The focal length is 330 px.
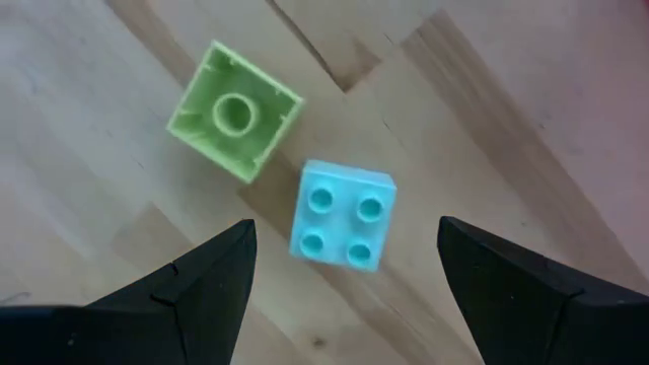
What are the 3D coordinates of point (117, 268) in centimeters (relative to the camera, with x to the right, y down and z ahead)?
(-9.0, 3.9, 14.3)

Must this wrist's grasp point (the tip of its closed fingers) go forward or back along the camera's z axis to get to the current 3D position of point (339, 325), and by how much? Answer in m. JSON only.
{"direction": "forward", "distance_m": 0.034}

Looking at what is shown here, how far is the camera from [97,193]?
13.5 centimetres

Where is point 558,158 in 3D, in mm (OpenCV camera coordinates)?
(87, -8, 120)

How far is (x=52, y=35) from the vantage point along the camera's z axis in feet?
0.399

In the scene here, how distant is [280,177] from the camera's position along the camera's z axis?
0.129 m

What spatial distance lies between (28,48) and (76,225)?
0.071 metres

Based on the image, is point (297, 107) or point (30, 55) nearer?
point (297, 107)

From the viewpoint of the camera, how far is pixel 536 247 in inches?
5.08

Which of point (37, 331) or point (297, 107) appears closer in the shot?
point (37, 331)

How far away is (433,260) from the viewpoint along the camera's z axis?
0.436ft

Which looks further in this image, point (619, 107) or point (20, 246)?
point (20, 246)

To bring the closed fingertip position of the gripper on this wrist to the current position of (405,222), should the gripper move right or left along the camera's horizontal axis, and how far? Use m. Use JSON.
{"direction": "right", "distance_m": 0.022}

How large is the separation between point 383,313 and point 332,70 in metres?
0.101

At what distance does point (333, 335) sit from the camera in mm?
144

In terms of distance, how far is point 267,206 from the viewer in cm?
13.2

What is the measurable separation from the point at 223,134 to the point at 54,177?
8.6 centimetres

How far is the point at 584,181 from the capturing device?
0.400 ft

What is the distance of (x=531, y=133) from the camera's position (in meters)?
0.119

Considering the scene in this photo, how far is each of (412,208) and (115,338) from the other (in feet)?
0.348

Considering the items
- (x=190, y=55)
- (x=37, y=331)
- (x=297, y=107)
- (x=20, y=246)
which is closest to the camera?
(x=37, y=331)

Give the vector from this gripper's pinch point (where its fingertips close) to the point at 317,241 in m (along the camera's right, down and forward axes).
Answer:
(-0.012, 0.003, 0.004)

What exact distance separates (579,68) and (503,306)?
0.091 meters

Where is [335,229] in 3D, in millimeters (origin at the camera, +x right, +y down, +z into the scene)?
(4, 17, 112)

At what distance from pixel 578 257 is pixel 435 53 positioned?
0.321 ft

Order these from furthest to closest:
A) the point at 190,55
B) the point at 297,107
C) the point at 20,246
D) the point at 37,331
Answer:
the point at 20,246, the point at 190,55, the point at 297,107, the point at 37,331

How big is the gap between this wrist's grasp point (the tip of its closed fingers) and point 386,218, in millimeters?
12
